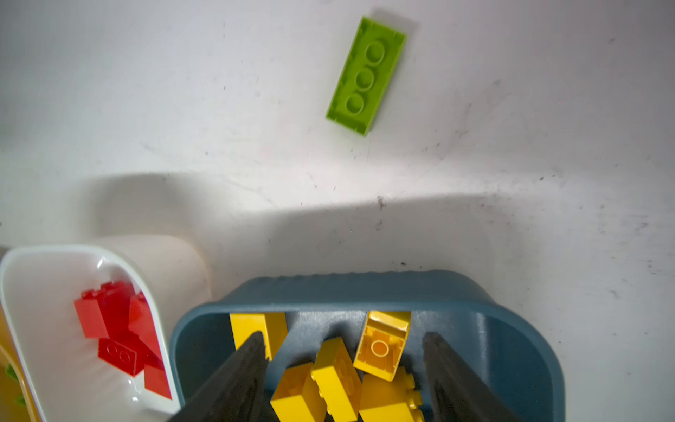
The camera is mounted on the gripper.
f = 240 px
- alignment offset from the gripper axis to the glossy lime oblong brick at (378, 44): 0.027 m to the right, 0.108 m up
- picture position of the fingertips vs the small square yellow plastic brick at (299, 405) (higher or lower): Higher
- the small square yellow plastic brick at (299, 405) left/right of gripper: Left
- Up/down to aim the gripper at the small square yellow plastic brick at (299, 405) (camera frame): Down
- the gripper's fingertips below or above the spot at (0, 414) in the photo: Above
